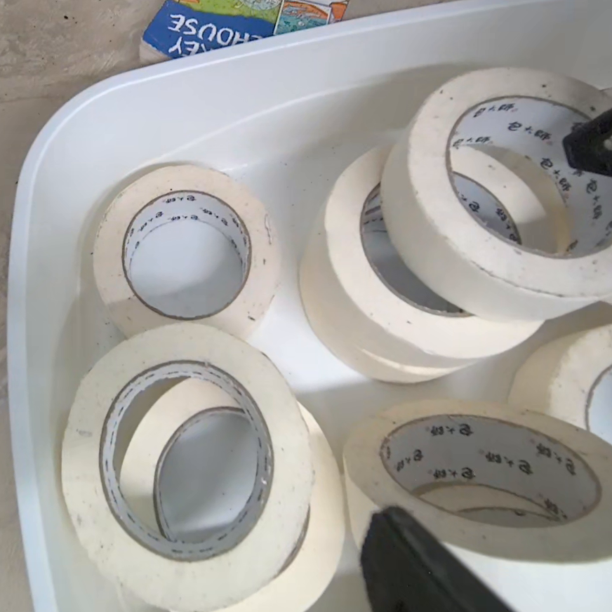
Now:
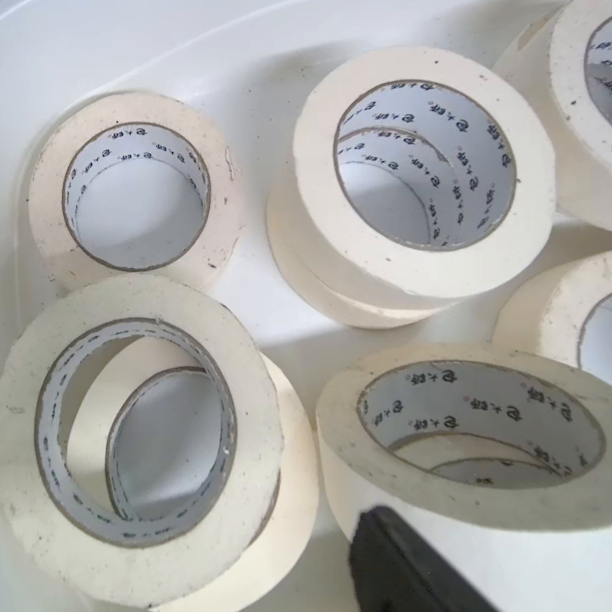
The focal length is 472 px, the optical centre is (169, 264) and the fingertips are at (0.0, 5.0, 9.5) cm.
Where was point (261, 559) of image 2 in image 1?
[291, 586]
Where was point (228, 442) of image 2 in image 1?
[265, 474]
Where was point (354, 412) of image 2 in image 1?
[378, 456]
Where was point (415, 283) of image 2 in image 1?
[433, 344]
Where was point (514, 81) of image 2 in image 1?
[519, 171]
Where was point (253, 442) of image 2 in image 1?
[287, 475]
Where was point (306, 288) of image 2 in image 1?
[334, 343]
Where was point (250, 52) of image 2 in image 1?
[288, 132]
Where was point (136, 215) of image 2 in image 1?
[184, 269]
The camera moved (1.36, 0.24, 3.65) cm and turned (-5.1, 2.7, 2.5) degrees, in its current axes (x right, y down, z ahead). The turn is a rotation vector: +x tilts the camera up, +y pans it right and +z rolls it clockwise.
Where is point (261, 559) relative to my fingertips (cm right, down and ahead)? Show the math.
Same point in image 1: (291, 586)
Lens distortion: small
Corrected for the turn = (291, 586) rotated by (5.1, -2.7, -2.5) degrees = (274, 520)
Shift in y = 520 - 559 = -39 px
Pixels from centre = 520 - 264 = 256 px
Depth = (focal length * move down - pixels from centre * move ahead) / shift = (472 * 0.24 - 256 * 3.65) / (-39) = (113.28 - 934.4) / (-39) = -821.12 / (-39) = 21.1 cm
Right of the camera ≈ 4.1 cm
Down from the camera ≈ 12.4 cm
From the fingertips = (right, down, depth) - fingertips = (4.1, 12.4, 21.1) - (0.0, 5.0, 9.5) = (4.1, 7.4, 11.6) cm
Between the fingers? no
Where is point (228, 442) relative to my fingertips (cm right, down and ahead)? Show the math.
Same point in image 1: (265, 474)
Lens distortion: small, but non-square pixels can throw off triangulation
Estimated depth ≈ 18.3 cm
Right of the camera ≈ 2.3 cm
Down from the camera ≈ 6.5 cm
From the fingertips = (right, down, depth) - fingertips = (2.3, 6.5, 18.3) - (0.0, 5.0, 9.5) = (2.3, 1.5, 8.8) cm
Between the fingers? no
